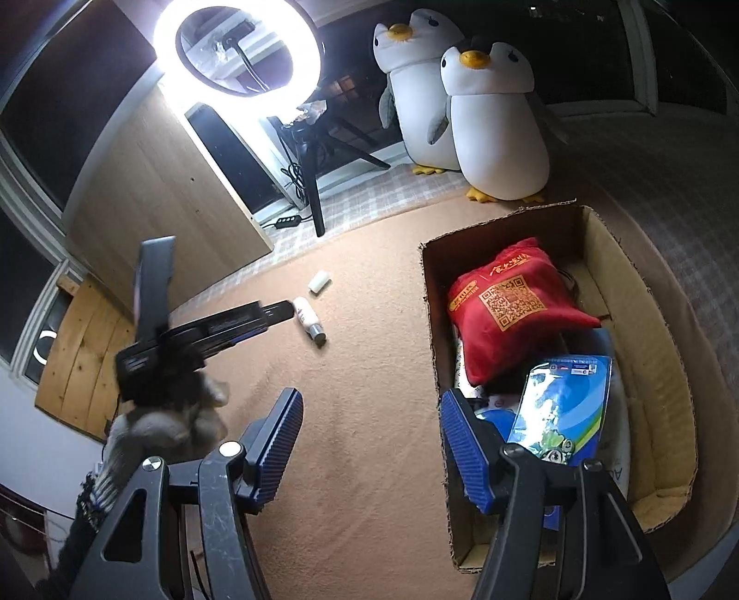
Tell me if the power strip at pixel <287, 223> is nearer to the camera than 70 cm. (Y/N) Y
So how far away from us is the blue packet at pixel <564, 406> in this picture? ~13.7 cm
how far away is the wooden panel at pixel <162, 185> from the camera in this shot ~39.2 cm
Which is closest to the camera between the surface at <172, 318> and the red bag at pixel <508, 314>? The red bag at pixel <508, 314>
What distance separates the surface at <150, 244> from the camera? ~16.5 cm
Less than 8 cm from the camera: is that where the surface at <530, 264> is? (Y/N) N
Where along the depth axis is the cardboard box at pixel <435, 323>, counting from the camera? ~21.5 cm
